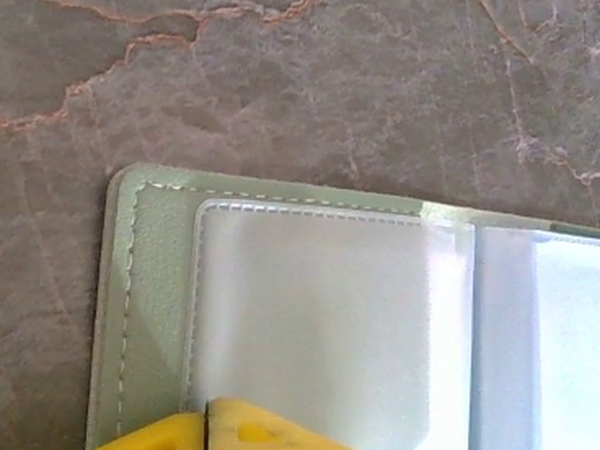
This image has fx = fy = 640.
nearer to lens (the spot at pixel (493, 292) / the spot at pixel (129, 64)): The spot at pixel (129, 64)
farther object (the spot at pixel (351, 185) | the spot at pixel (56, 286)): The spot at pixel (351, 185)
the spot at pixel (18, 160) range from camera: 0.08 meters
spatial distance the spot at pixel (18, 160) to the spot at pixel (493, 292): 0.10 meters
